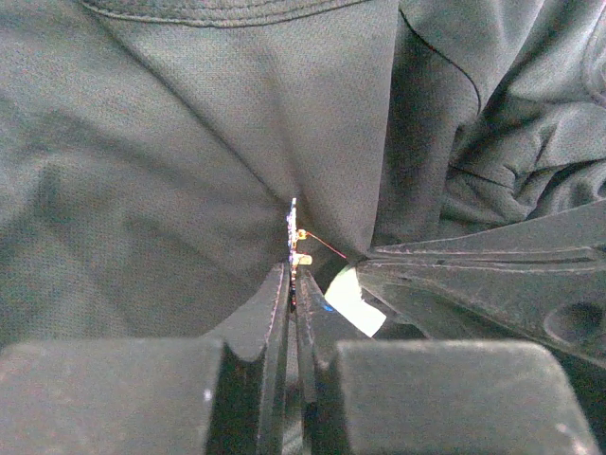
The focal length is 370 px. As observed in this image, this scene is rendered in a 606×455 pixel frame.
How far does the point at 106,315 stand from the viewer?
154mm

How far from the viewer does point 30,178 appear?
135mm

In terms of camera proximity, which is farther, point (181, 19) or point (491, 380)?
point (181, 19)

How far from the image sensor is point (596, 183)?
0.153m

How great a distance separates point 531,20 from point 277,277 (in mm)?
145

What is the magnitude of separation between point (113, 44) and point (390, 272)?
5.02 inches

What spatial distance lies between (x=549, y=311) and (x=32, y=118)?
16.7cm

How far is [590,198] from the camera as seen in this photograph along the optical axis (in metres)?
0.153

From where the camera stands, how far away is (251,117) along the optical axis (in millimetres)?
144

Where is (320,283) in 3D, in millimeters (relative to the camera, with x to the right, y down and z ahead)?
(11, 23, 165)

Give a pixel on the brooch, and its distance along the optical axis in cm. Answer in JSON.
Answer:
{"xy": [293, 232], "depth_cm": 14.0}

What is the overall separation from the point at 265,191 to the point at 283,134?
0.025m

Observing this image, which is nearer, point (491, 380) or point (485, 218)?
point (491, 380)

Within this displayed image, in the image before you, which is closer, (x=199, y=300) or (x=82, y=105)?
(x=82, y=105)

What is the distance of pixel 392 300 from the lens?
0.130m

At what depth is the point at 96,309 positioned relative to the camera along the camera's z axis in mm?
152

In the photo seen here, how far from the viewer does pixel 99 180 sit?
0.458 feet

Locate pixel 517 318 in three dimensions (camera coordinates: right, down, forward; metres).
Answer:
(0.047, 0.018, 0.077)
